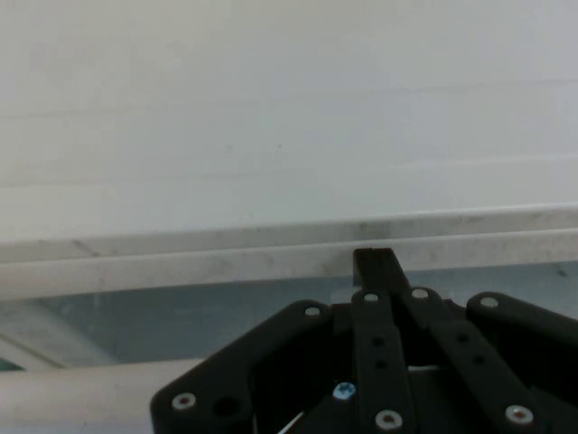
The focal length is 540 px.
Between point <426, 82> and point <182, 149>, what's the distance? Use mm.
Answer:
~94 millimeters
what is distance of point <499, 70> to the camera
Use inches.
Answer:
I'd estimate 8.1 inches.
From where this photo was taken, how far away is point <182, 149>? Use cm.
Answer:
About 19.4 centimeters.
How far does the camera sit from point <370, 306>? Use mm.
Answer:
144 millimeters, roughly.
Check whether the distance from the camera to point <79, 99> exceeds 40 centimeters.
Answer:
No
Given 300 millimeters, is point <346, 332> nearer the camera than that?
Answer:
Yes
